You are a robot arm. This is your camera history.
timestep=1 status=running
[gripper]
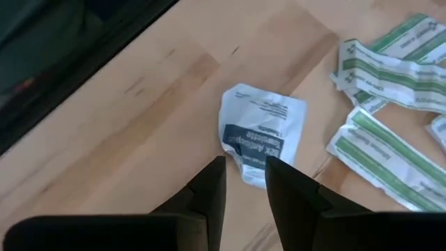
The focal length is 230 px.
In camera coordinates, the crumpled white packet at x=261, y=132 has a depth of 128 millimeters.
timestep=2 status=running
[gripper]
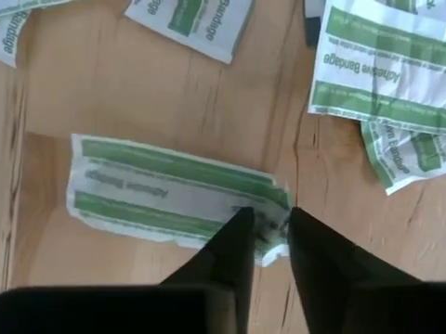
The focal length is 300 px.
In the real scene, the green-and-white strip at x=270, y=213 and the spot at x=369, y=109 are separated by 43 millimeters, point to point.
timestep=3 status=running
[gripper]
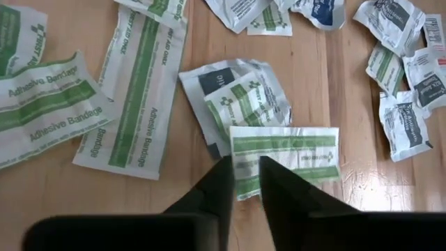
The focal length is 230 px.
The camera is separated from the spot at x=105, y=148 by 98 millimeters.
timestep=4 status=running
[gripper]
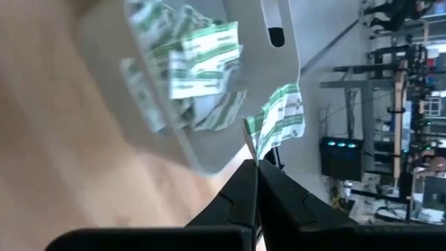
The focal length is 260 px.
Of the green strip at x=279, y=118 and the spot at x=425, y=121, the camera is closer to the green strip at x=279, y=118.
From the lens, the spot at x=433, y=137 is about 3095 millimeters away.
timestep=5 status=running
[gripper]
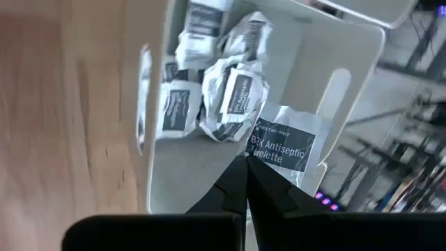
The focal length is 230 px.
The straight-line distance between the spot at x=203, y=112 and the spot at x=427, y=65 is 2971 millimeters.
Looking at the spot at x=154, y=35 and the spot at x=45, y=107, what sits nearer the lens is the spot at x=154, y=35.
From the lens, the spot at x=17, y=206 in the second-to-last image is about 175 millimeters away.
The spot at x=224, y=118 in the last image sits 210 millimeters from the camera.
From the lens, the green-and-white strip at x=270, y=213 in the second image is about 94 millimeters away.
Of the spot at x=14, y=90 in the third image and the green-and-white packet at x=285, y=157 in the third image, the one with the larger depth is the green-and-white packet at x=285, y=157 in the third image.
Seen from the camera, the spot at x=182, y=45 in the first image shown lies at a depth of 138 millimeters.
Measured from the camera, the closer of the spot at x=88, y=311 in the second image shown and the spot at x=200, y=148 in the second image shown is the spot at x=88, y=311 in the second image shown.
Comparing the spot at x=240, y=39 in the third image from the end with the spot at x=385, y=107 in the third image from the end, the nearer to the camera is the spot at x=240, y=39 in the third image from the end.
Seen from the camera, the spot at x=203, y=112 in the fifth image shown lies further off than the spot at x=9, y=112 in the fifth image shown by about 61 millimeters.
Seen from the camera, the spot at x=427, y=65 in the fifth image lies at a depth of 2262 millimeters.
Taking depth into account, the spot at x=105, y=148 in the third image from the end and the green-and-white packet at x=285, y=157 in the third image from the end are 93 millimeters apart.
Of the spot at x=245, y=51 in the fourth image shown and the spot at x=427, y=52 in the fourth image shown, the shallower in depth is the spot at x=245, y=51 in the fourth image shown.
